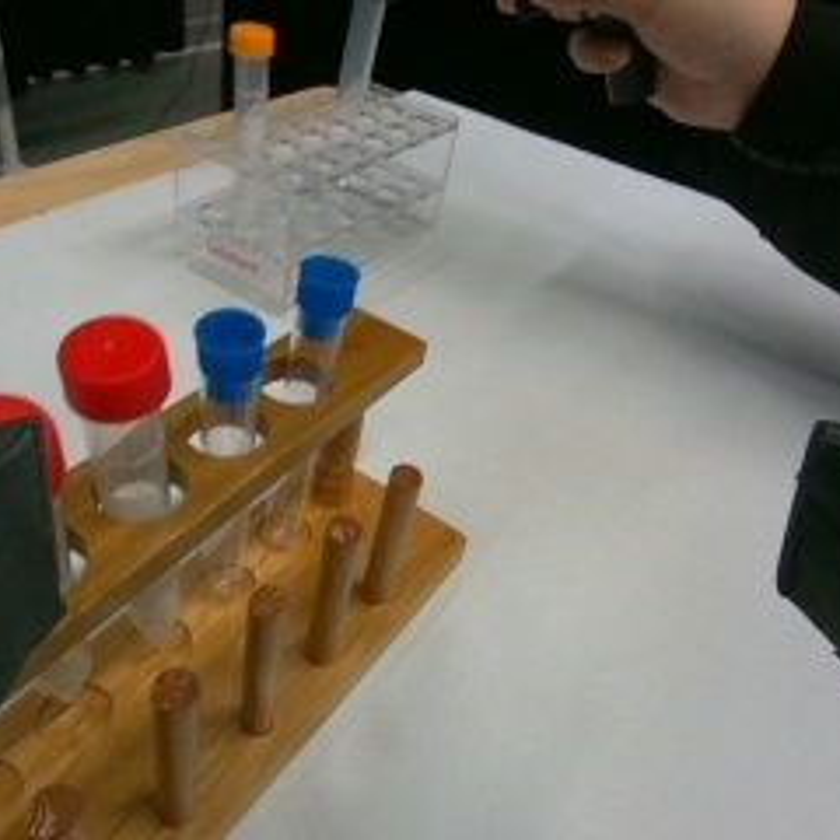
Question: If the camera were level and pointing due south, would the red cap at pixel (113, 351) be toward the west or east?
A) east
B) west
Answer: A

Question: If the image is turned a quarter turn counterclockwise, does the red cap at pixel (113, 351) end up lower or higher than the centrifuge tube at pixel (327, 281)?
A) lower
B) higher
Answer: A

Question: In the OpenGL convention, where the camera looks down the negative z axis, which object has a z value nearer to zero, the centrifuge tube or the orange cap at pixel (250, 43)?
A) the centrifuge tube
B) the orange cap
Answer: A

